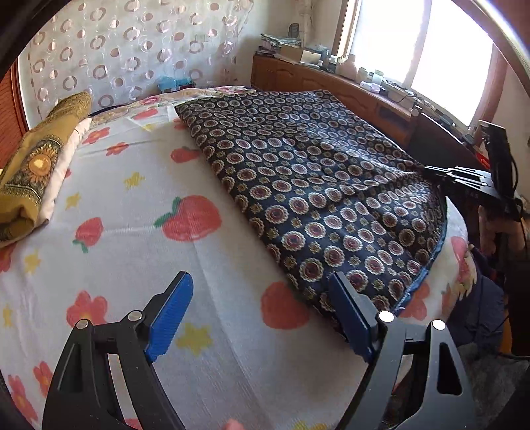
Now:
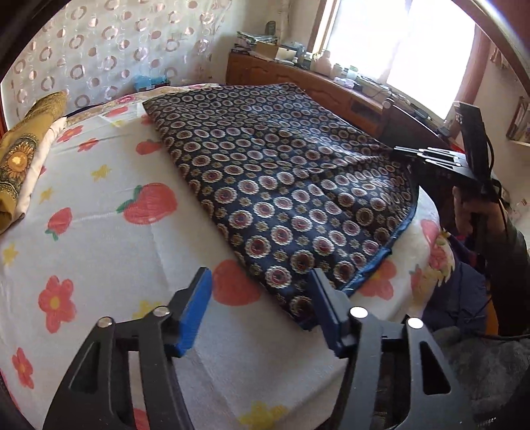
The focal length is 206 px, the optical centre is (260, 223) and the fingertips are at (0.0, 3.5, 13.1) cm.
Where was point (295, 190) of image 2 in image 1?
[343, 207]
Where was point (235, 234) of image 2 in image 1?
[288, 256]
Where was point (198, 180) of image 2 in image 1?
[246, 196]
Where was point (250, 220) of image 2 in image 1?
[303, 241]
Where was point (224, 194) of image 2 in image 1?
[275, 213]
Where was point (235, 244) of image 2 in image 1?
[288, 267]
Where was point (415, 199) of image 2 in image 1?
[444, 215]
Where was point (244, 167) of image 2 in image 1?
[292, 183]
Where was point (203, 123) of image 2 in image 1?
[243, 132]
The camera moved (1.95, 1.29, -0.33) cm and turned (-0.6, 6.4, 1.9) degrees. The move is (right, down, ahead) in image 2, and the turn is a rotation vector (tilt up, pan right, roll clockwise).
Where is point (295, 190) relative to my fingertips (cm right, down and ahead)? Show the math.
Match in image 1: (343, 207)
Lens distortion: too large to triangulate
Depth: about 17.0 cm
Right of the camera = (x - centre x) * depth / focal length = (295 - 260) * 17.0 / 206 = 2.9 cm
Down from the camera = (y - centre y) * depth / focal length = (190 - 223) * 17.0 / 206 = -2.7 cm
Offset = (right, down, depth) - fingertips = (2.9, -2.7, 17.0) - (0.0, 3.5, 13.1) = (2.9, -6.2, 3.9) cm
Would the fingertips close on that exact spot? no
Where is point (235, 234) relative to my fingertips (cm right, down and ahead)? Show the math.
Match in image 1: (288, 256)
Lens distortion: small
Corrected for the turn = (288, 256) rotated by (0.6, -6.4, -1.9) degrees = (266, 253)
Disparity in x = 266 - 235 = 31 px
Pixels from centre = 266 - 260 = 6 px
Depth = (focal length * move right - pixels from centre * move ahead) / disparity = (206 * 1.95 - 6 * (-0.33)) / 31 = (401.7 - (-1.98)) / 31 = 403.68 / 31 = 13.0 cm
Right of the camera = (x - centre x) * depth / focal length = (235 - 260) * 13.0 / 206 = -1.6 cm
Down from the camera = (y - centre y) * depth / focal length = (234 - 223) * 13.0 / 206 = 0.7 cm
Offset = (right, down, depth) - fingertips = (-1.6, 0.7, 13.0) - (0.0, 3.5, 13.1) = (-1.6, -2.8, -0.1) cm
Would the fingertips close on that exact spot? no
